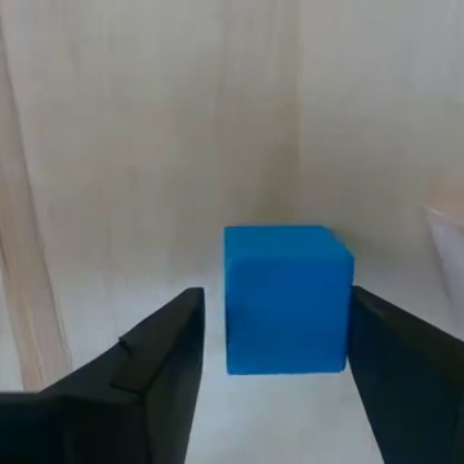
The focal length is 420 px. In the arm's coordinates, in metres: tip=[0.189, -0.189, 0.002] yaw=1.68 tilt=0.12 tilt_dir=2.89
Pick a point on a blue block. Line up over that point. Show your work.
Blue block: pixel (290, 263)
Going straight down, the gripper lands at: (278, 308)
Offset right in the picture ≈ 0.001 m
Offset up in the picture ≈ 0.017 m
Picture right, in the arm's axes = (cos(yaw), sin(yaw)) = (cos(1.68), sin(1.68)) = (-0.109, 0.994)
Picture up, in the arm's axes = (-sin(yaw), cos(yaw)) = (-0.994, -0.109)
Move = offset right · picture right + offset up · picture up = 0.001 · (-0.109, 0.994) + 0.017 · (-0.994, -0.109) = (-0.017, -0.001) m
Goal = tip + move = (0.189, -0.189) + (-0.017, -0.001) = (0.172, -0.190) m
Distance to move = √((-0.017)² + (-0.001)²) = 0.017 m
Lined up before moving (within 0.02 m)? 0.017 < 0.02, so yes
